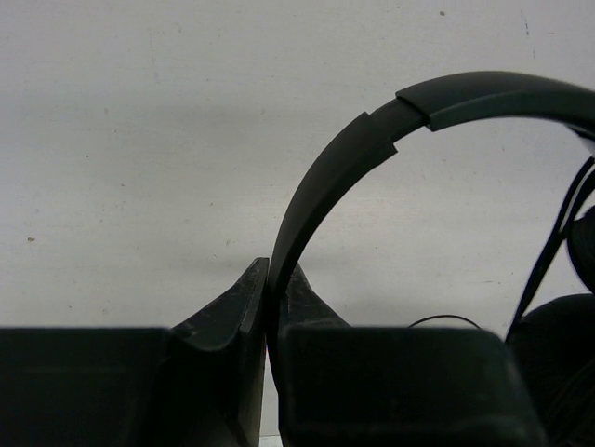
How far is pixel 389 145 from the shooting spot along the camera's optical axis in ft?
0.280

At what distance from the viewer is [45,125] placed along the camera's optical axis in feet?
1.244

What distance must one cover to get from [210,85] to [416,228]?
0.282 meters

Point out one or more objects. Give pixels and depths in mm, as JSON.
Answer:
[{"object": "thin curved headband", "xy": [325, 182], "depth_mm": 94}]

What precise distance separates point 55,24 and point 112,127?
5.00 inches

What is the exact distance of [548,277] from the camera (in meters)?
0.431

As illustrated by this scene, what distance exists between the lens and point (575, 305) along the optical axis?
0.543ft

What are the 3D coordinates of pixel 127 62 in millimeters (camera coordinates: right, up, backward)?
(-177, 178, -393)

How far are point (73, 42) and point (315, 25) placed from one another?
0.266 metres

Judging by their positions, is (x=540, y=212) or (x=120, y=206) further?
(x=540, y=212)

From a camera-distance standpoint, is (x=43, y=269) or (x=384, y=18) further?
(x=384, y=18)

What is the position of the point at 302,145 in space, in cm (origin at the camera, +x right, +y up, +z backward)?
(1.4, 9.1, -40.9)

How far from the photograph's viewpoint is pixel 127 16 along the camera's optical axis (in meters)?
0.397

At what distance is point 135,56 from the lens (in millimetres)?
395

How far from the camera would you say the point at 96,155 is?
383mm

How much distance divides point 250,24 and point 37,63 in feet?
0.760

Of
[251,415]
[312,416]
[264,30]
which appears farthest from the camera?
[264,30]

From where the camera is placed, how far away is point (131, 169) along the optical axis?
15.20 inches
